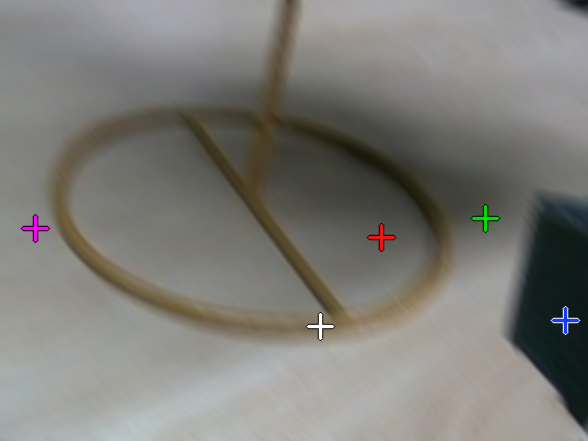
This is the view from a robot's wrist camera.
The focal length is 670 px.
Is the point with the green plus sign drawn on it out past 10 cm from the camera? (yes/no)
Yes
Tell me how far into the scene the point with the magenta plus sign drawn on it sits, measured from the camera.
About 23.5 cm
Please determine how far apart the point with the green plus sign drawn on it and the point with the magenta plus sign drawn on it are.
About 19.0 cm
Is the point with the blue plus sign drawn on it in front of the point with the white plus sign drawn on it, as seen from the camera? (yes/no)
Yes
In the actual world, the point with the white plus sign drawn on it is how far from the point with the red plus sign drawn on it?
About 6.9 cm
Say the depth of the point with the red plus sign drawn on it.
About 27.8 cm
